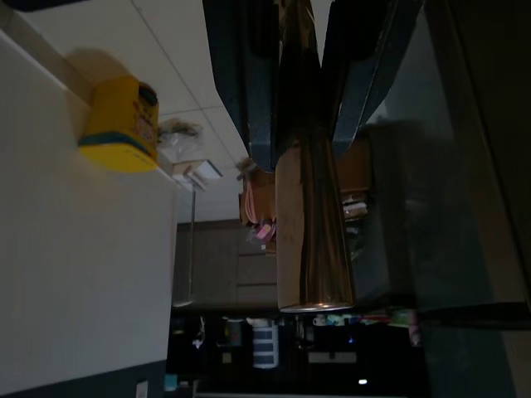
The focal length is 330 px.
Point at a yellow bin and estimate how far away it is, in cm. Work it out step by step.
Pixel: (119, 140)
Edge pixels: (88, 123), (157, 124)
Apparent span = √((157 − 88)² + (124 − 123)²) = 69 px
Actual span ≈ 20.0 cm
Depth = focal length × actual span / apparent span = 330 × 20.0 / 69 = 95.7 cm
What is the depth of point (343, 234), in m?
0.071
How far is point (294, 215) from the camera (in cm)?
7.1
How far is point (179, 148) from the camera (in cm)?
123.6
